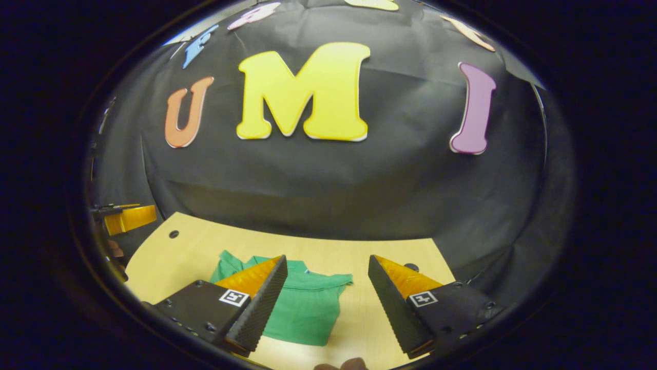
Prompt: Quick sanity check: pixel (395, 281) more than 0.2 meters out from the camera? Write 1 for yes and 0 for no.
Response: 0

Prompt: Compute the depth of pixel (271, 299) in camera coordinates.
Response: 0.095 meters.

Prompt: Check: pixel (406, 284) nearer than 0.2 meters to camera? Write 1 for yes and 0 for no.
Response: 1

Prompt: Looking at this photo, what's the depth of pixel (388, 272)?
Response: 0.106 meters.

